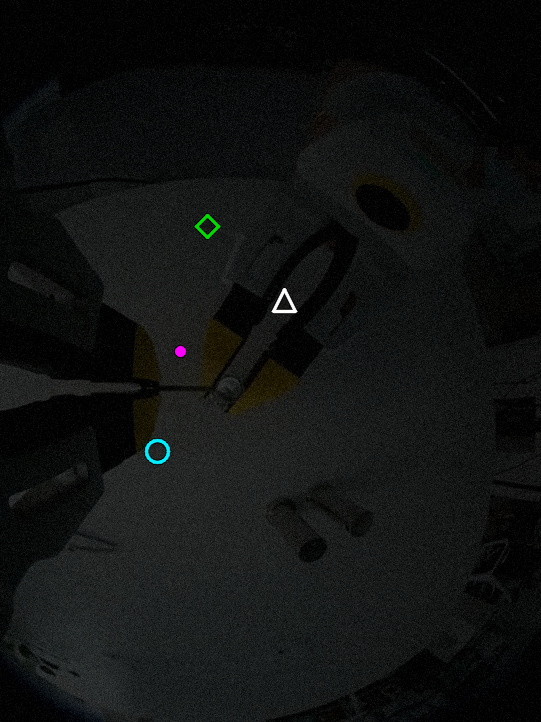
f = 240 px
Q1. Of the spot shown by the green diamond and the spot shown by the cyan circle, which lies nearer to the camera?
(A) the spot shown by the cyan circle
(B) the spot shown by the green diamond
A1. A

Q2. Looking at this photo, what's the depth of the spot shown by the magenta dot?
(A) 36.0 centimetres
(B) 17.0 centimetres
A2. B

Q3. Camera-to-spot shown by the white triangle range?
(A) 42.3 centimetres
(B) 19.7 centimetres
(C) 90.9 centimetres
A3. B

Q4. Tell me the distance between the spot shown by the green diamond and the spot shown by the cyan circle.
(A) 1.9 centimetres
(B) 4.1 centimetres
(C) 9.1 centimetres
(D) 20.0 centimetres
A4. D

